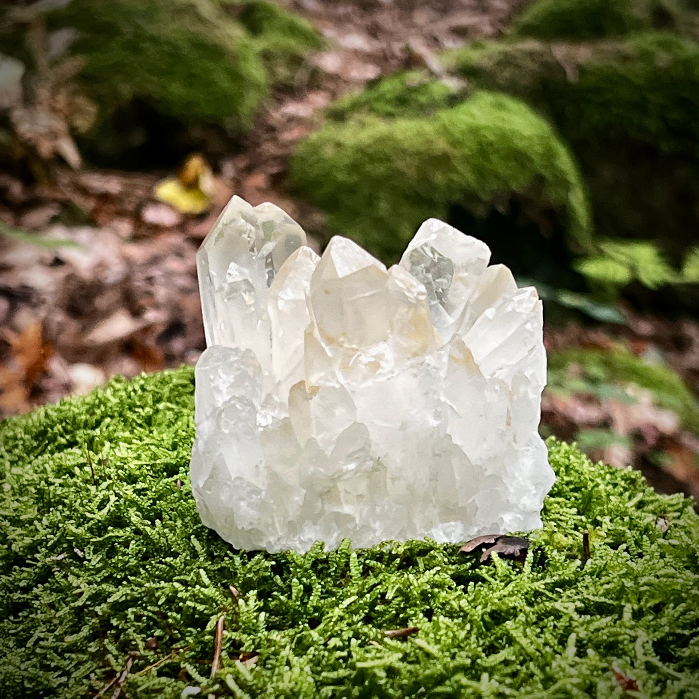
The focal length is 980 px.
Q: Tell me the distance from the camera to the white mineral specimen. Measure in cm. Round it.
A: 20 cm
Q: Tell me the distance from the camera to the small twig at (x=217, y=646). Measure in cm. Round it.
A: 18 cm
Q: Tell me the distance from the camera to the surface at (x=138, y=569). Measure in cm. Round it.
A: 20 cm
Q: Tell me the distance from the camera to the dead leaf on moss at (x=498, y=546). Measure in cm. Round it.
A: 20 cm
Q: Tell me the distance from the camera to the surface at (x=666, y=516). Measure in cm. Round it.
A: 22 cm
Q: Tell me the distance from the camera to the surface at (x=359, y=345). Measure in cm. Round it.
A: 20 cm
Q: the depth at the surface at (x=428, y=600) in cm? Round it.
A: 19 cm
